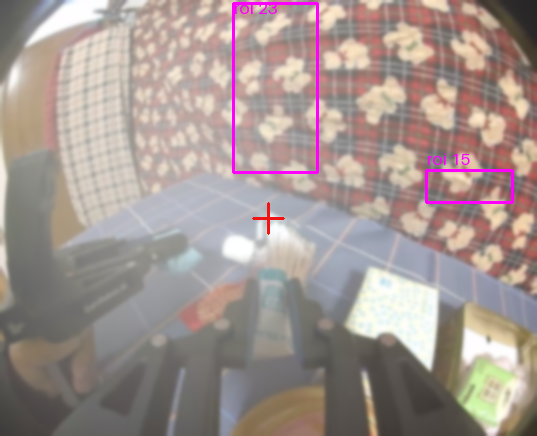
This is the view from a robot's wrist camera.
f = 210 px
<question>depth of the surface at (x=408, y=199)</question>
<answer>29.3 cm.</answer>
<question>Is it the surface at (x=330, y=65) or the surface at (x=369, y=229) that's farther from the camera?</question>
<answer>The surface at (x=369, y=229).</answer>
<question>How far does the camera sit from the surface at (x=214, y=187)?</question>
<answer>49.5 cm.</answer>
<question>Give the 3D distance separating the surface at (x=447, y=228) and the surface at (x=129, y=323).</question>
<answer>50.5 cm.</answer>
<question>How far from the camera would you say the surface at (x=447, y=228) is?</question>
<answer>27.0 cm.</answer>
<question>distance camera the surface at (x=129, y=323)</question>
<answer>18.5 cm.</answer>
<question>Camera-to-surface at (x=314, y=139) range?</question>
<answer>33.7 cm.</answer>
